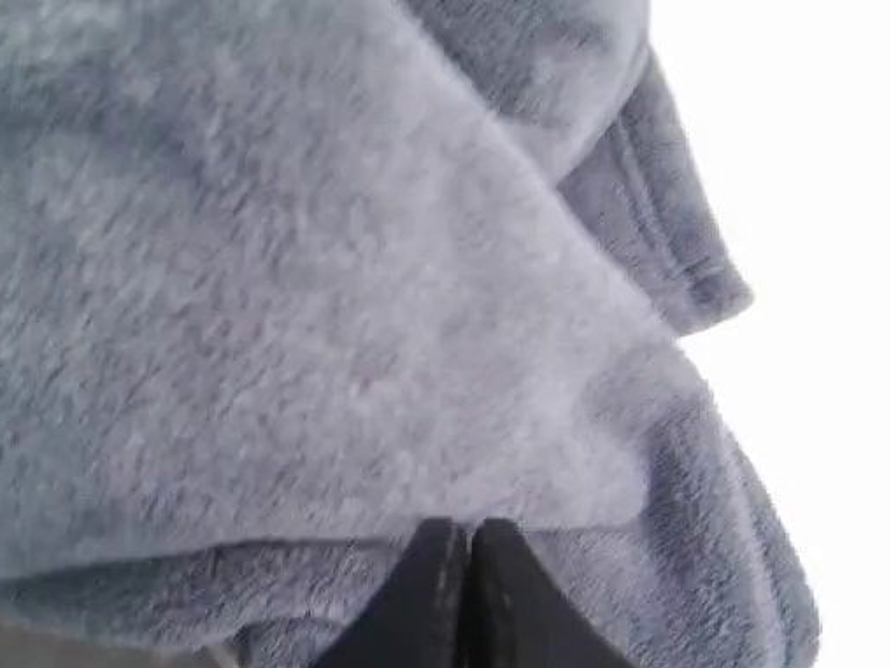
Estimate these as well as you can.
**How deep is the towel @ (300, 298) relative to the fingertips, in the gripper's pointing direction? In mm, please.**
Along the gripper's pointing direction, the towel @ (300, 298) lies ahead of the fingertips by 39 mm.

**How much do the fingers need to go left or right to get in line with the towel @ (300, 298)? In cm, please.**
The off-center distance of the towel @ (300, 298) from the gripper centerline is 2.7 cm left.

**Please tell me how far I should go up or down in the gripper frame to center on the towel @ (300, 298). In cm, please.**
For the arm to point straight at the towel @ (300, 298), its up/down shift in the gripper frame is 3.7 cm up.

